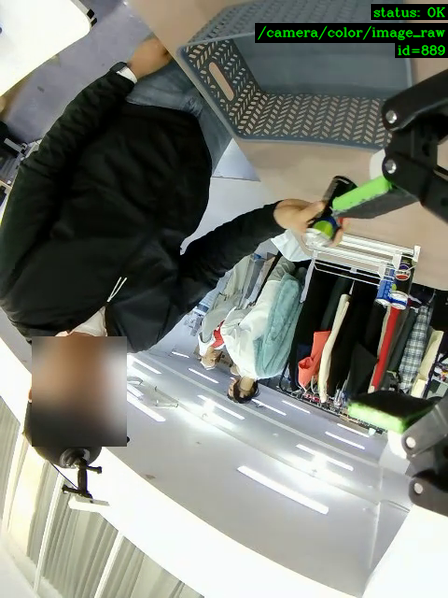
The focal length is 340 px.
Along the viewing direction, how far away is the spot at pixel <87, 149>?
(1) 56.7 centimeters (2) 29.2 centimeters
1

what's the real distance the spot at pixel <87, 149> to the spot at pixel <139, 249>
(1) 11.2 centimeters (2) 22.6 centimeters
2

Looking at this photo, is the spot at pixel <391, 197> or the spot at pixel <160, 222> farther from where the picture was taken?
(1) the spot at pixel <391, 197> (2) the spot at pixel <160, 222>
2

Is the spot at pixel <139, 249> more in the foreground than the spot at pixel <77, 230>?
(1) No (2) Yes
1

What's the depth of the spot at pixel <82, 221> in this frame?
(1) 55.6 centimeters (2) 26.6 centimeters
1

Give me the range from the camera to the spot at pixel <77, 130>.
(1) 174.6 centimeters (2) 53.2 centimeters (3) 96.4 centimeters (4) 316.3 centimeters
2

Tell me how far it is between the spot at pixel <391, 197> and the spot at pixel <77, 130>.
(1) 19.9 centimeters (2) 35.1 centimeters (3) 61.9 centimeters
3

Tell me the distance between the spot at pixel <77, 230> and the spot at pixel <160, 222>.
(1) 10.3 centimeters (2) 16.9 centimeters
2

